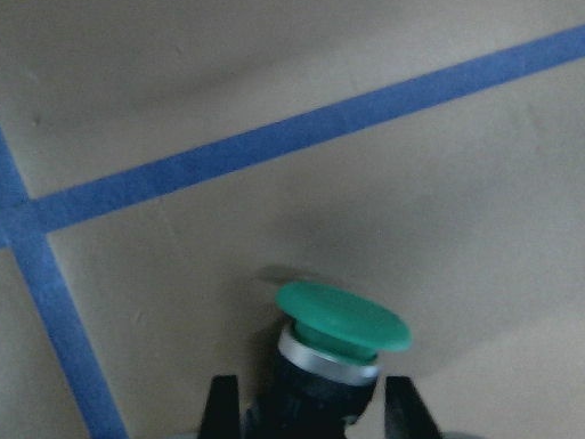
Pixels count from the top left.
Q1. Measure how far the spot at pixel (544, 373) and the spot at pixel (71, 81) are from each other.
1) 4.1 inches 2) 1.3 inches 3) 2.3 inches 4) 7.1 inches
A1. 4)

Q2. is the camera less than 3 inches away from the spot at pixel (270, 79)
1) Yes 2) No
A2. 2)

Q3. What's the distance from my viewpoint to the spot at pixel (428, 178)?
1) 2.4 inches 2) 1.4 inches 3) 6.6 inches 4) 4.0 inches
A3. 3)

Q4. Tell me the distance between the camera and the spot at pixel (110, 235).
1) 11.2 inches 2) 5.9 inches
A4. 2)

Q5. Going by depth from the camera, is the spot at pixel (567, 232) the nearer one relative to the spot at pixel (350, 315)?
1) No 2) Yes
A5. 1)

